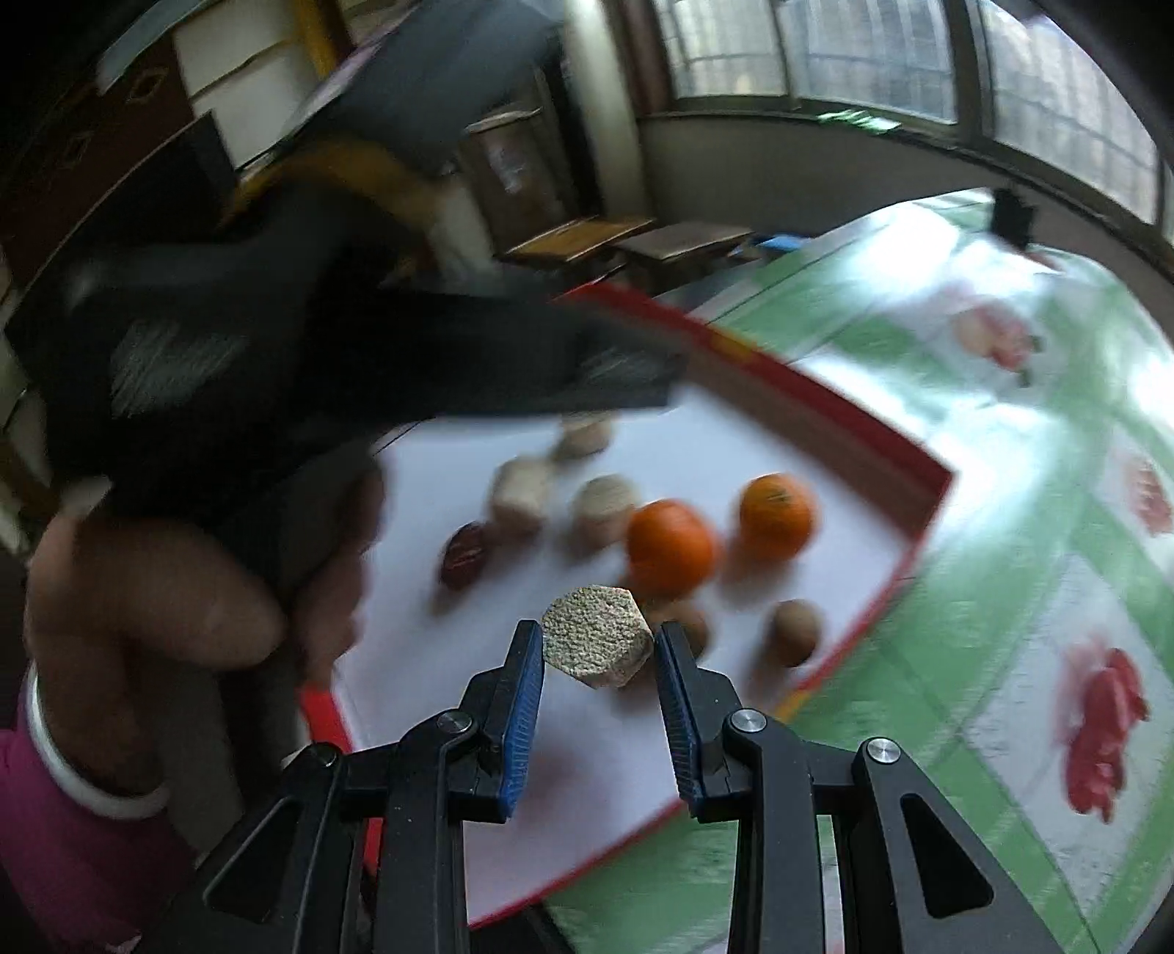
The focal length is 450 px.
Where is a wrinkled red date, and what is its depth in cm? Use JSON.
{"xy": [467, 555], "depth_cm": 17.8}
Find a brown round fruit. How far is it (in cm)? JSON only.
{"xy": [797, 624], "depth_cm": 13.3}
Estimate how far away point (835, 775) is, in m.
0.064
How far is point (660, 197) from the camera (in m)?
1.558
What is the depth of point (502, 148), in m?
1.162
